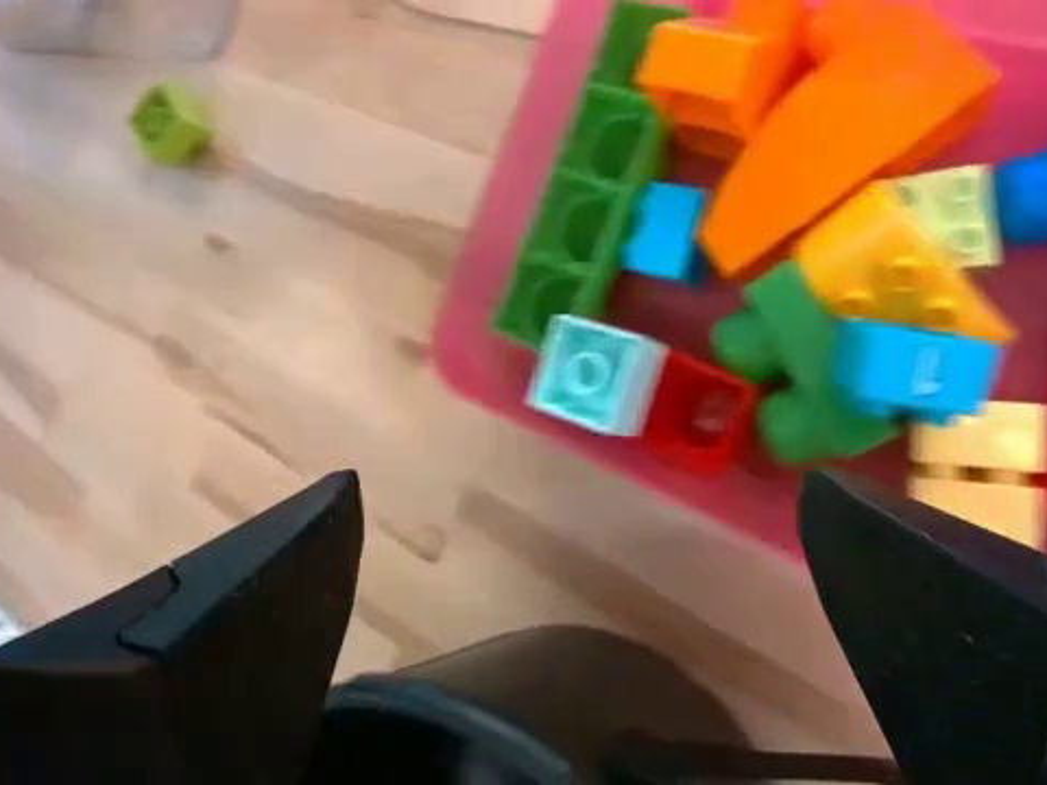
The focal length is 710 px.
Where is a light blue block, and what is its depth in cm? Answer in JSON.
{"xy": [600, 360], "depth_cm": 22.4}
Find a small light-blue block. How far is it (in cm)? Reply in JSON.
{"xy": [915, 371], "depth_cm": 18.1}
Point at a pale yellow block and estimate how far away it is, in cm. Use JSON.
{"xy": [1006, 509], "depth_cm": 19.8}
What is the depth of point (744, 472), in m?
0.26
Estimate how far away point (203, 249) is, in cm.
39.2
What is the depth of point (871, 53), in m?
0.22
